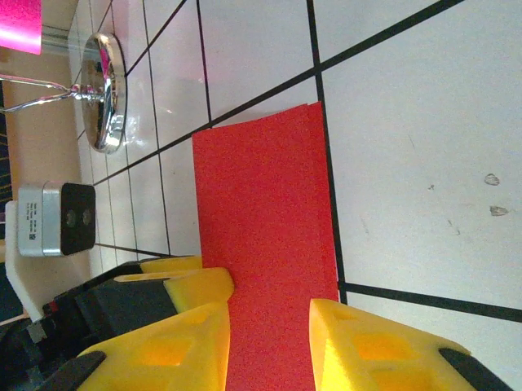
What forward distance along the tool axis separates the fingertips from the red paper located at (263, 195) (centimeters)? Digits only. 9.1
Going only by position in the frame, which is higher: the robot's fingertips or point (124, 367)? the robot's fingertips
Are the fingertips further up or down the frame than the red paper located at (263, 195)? down
